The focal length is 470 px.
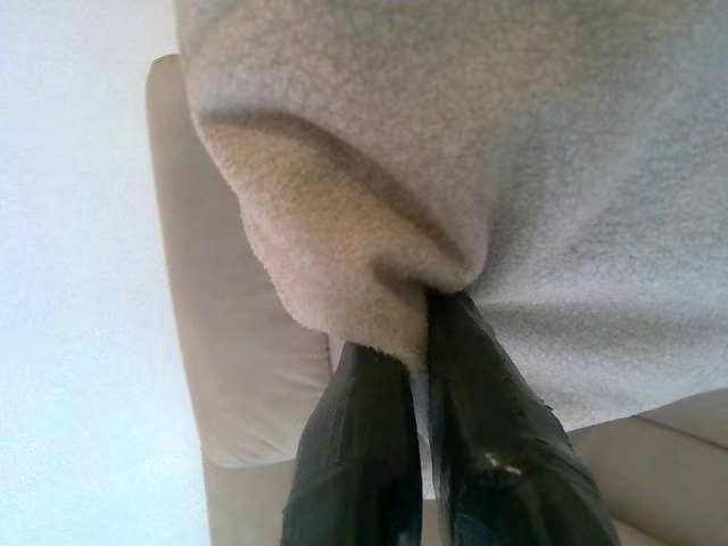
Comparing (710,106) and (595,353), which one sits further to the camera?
(595,353)

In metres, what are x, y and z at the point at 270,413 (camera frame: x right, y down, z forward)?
(-0.130, 0.185, 0.626)

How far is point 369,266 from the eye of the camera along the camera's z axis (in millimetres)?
66

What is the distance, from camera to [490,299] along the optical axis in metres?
0.090

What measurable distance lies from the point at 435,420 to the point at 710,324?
7.7 centimetres

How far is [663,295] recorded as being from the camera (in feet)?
0.311

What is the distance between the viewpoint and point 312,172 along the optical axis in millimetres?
65

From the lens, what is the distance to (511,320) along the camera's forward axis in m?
0.099

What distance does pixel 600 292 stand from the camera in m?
0.093

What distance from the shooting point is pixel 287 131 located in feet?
0.213

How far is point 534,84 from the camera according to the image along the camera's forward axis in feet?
0.197

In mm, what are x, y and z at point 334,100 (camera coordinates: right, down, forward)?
(-4, -24, 62)

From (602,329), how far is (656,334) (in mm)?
15

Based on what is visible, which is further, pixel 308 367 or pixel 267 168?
pixel 308 367

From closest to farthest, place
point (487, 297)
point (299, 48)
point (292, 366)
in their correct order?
point (299, 48)
point (487, 297)
point (292, 366)

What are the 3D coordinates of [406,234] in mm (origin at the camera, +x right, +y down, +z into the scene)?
(6, -6, 67)

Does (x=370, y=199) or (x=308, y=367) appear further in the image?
(x=308, y=367)

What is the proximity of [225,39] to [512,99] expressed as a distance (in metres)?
0.040

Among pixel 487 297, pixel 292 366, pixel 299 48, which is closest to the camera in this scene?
pixel 299 48

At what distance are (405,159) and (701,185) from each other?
0.165ft

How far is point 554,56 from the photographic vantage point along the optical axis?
0.059m

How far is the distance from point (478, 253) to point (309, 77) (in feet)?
0.119
